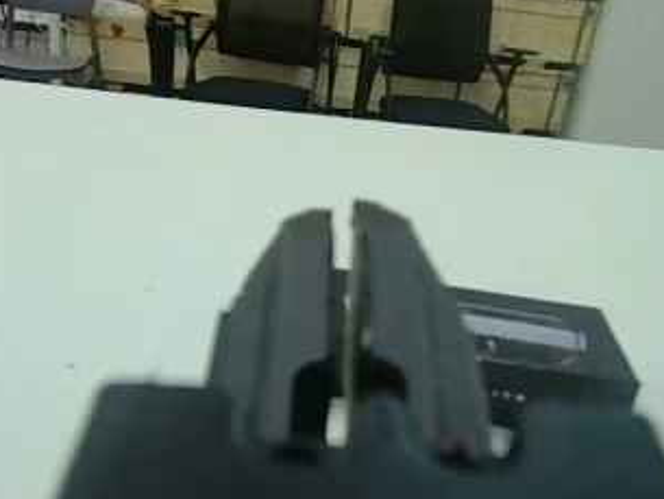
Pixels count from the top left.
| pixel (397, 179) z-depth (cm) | 48.2 |
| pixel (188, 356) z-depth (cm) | 23.9 |
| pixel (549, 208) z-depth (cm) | 46.3 |
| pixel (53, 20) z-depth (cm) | 278.6 |
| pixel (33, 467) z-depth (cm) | 18.0 |
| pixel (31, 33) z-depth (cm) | 298.8 |
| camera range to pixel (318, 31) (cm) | 271.2 |
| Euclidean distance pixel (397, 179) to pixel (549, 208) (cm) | 11.2 |
